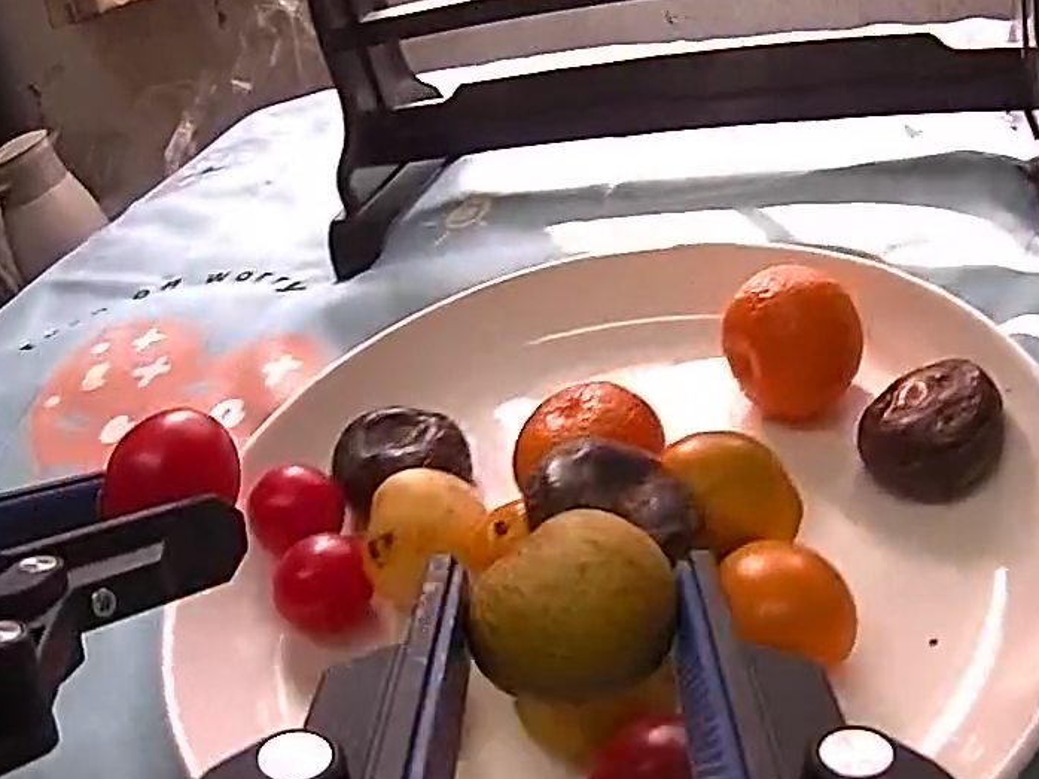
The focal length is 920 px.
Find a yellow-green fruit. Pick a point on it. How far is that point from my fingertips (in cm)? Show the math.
Where the fingertips would meet: pixel (586, 602), depth: about 12.9 cm
Yellow-green fruit: pixel (573, 599), depth: about 10.9 cm
Ahead = object depth - fingertip depth = 10.9 - 12.9 = -2.0 cm
Right of the fingertips: about -0.2 cm
Down from the fingertips: about -0.6 cm
Distance = sqrt(ahead^2 + right^2 + down^2) = sqrt((-2.0)^2 + (-0.2)^2 + (-0.6)^2) = 2.1 cm
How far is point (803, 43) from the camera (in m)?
0.406
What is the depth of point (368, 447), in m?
0.284
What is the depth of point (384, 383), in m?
0.324
